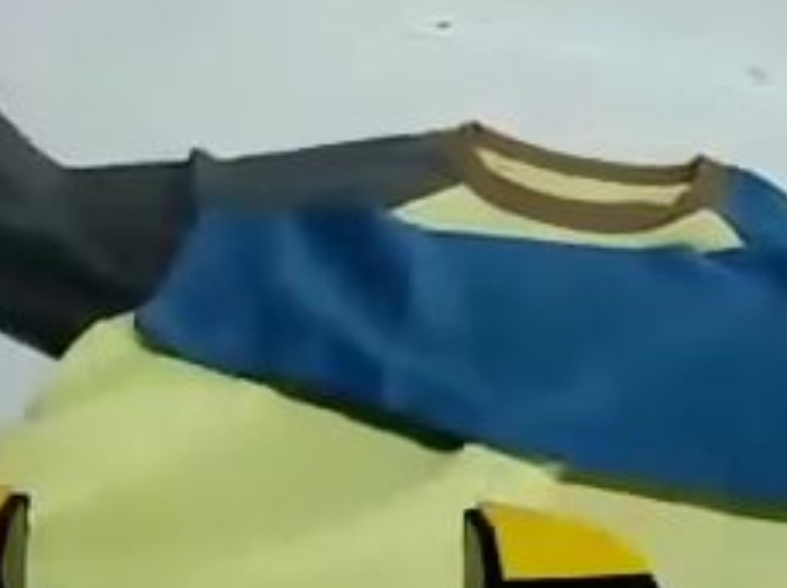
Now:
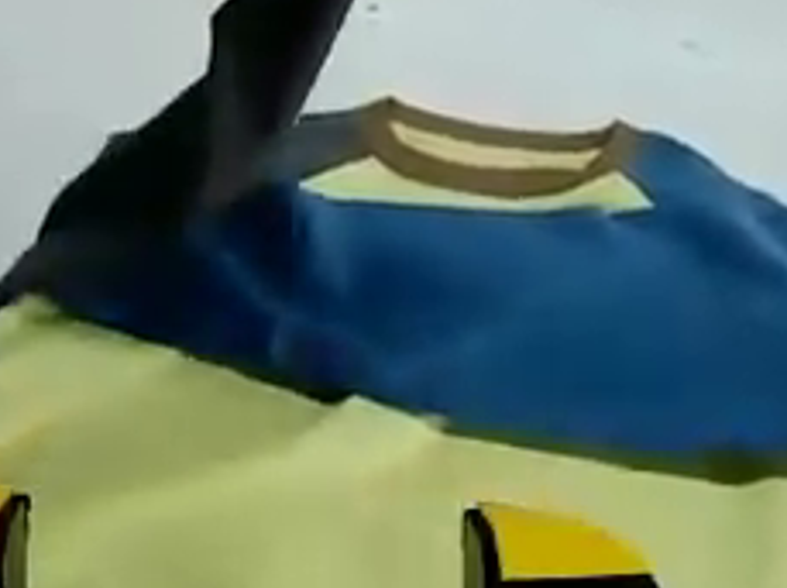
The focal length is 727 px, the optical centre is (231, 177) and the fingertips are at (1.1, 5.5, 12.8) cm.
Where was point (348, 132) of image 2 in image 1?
[435, 158]
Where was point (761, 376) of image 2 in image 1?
out of view
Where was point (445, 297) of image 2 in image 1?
[548, 336]
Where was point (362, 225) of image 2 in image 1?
[460, 258]
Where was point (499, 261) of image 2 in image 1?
[598, 299]
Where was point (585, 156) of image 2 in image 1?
[673, 191]
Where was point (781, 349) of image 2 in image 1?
out of view
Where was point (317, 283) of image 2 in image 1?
[418, 320]
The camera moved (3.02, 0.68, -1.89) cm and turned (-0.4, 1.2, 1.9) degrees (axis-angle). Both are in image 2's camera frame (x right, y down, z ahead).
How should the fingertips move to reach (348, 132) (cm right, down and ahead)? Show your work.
Same point in image 1: (435, 158)
Lens distortion: small
With the camera's turn undone = (435, 158) rotated by (0.4, -1.2, -1.9) degrees = (418, 147)
Parallax in x = 418 - 348 = 70 px
Pixels from centre = 418 - 231 = 187 px
Depth = (focal length × move right - pixels from centre × move ahead) / parallax = (727 × 3.02 - 187 × (-1.89)) / 70 = (2195.54 - (-353.43)) / 70 = 2548.97 / 70 = 36.4 cm
Right of the camera = (x - centre x) × depth / focal length = (348 - 231) × 36.4 / 727 = 5.9 cm
Down from the camera = (y - centre y) × depth / focal length = (132 - 177) × 36.4 / 727 = -2.3 cm
Offset = (right, down, depth) - fingertips = (5.9, -2.3, 36.4) - (1.1, 5.5, 12.8) = (4.8, -7.8, 23.6) cm
Would closing now pinch that exact spot? no
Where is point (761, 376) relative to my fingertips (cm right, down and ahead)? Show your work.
Same point in image 1: out of view, so can't triangulate
Depth by eye ≈ 19.2 cm
Right of the camera ≈ 18.0 cm
Down from the camera ≈ 6.8 cm
Offset = (right, down, depth) - fingertips = (18.0, 6.8, 19.2) - (1.1, 5.5, 12.8) = (16.9, 1.3, 6.4) cm
Would closing now pinch that exact spot? no
